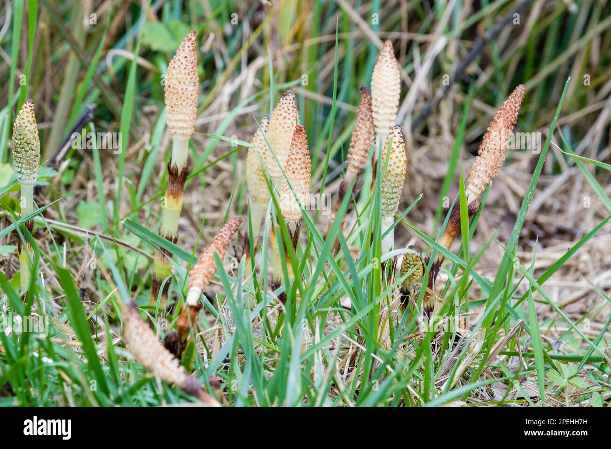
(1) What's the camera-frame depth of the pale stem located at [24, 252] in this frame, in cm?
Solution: 55.6 centimeters
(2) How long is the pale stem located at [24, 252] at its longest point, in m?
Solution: 0.065 meters
